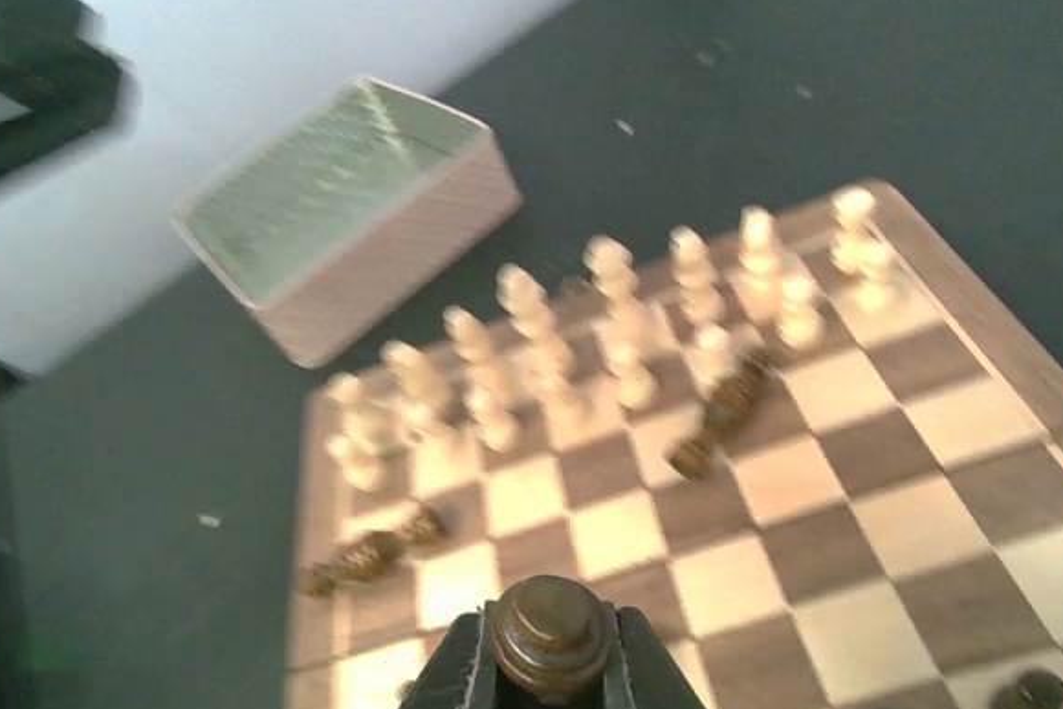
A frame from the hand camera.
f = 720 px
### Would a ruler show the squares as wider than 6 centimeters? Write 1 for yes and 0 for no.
0

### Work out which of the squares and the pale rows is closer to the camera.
squares

